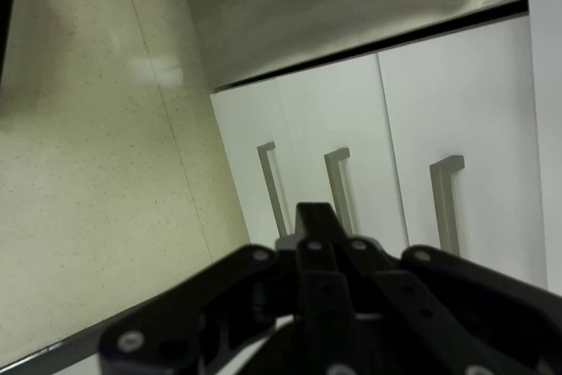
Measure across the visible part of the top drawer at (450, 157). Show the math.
Actual size: about 13.9 cm
Opposite edges: (397, 161), (538, 152)
Size in pixels = sqrt((538 - 397)^2 + (161 - 152)^2) = 141 px
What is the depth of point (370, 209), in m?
0.510
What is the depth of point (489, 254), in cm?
38.0
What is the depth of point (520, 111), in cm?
31.3
